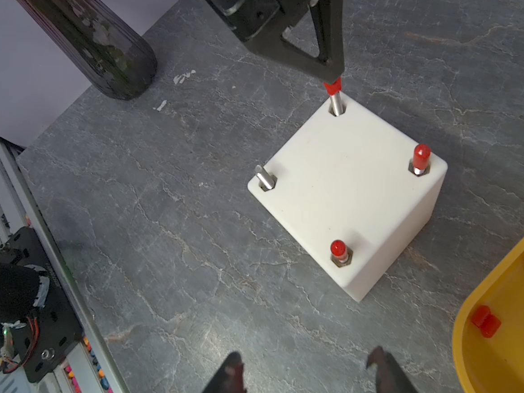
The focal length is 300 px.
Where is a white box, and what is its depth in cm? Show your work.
Pixel: (347, 193)
Endpoints: (301, 245), (402, 133)
Apparent span = √((402 − 301)² + (245 − 133)²) = 151 px
Physical span ≈ 10.6 cm
Distance = focal length × physical span / apparent span = 300 × 10.6 / 151 = 21.1 cm
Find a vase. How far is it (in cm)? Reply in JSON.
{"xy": [113, 56], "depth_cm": 42.8}
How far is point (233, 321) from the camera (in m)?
0.316
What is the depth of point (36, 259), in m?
0.400
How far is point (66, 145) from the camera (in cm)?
48.1
